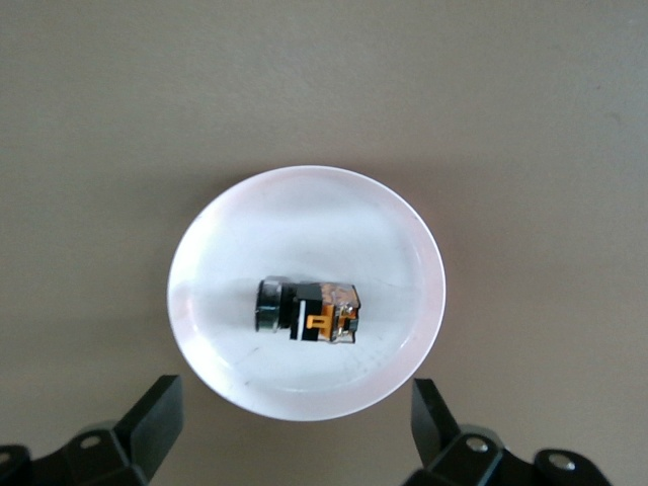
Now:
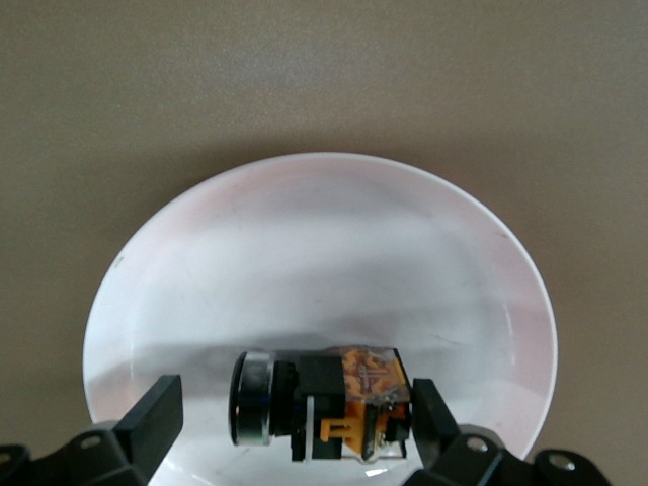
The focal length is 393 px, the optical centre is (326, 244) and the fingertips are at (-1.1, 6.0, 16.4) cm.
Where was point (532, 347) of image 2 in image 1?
[433, 287]
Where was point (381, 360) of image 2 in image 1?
[344, 290]
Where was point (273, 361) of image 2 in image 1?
[281, 286]
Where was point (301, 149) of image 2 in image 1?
[304, 162]
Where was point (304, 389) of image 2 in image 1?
[299, 297]
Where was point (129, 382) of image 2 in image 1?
[189, 296]
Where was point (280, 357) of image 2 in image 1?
[284, 285]
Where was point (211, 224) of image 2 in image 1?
[248, 203]
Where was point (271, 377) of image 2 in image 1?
[279, 294]
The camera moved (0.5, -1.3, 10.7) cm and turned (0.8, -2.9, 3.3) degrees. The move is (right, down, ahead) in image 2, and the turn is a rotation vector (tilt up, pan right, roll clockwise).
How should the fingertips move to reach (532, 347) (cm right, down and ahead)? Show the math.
In image 1: (433, 287)
Lens distortion: small
Corrected for the turn = (433, 287) rotated by (-0.8, 2.9, -3.3) degrees = (457, 286)
Parallax in x = 457 - 532 = -75 px
Pixels from centre = 457 - 326 = 131 px
Depth = (focal length * move right - pixels from centre * move ahead) / parallax = (393 * 0.5 - 131 * 10.7) / (-75) = (196.5 - 1401.7) / (-75) = -1205.2 / (-75) = 16.1 cm
Right of the camera = (x - centre x) * depth / focal length = (532 - 326) * 16.1 / 393 = 8.4 cm
Down from the camera = (y - centre y) * depth / focal length = (347 - 244) * 16.1 / 393 = 4.2 cm
Offset = (right, down, depth) - fingertips = (8.4, 4.2, 16.1) - (-1.1, 6.0, 16.4) = (9.5, -1.8, -0.3) cm
If I closed now, would that point be between the fingertips? no
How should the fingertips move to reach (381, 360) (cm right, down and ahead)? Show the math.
In image 1: (344, 290)
Lens distortion: small
Corrected for the turn = (344, 290) rotated by (-0.8, 2.9, -3.3) degrees = (367, 294)
Parallax in y = 294 - 360 = -66 px
Pixels from centre = 294 - 244 = 50 px
Depth = (focal length * move down - pixels from centre * move ahead) / parallax = (393 * (-1.3) - 50 * 10.7) / (-66) = (-510.9 - 535) / (-66) = -1045.9 / (-66) = 15.8 cm
Right of the camera = (x - centre x) * depth / focal length = (381 - 326) * 15.8 / 393 = 2.2 cm
Down from the camera = (y - centre y) * depth / focal length = (360 - 244) * 15.8 / 393 = 4.7 cm
Offset = (right, down, depth) - fingertips = (2.2, 4.7, 15.8) - (-1.1, 6.0, 16.4) = (3.3, -1.3, -0.6) cm
If I closed now, would that point be between the fingertips? maybe
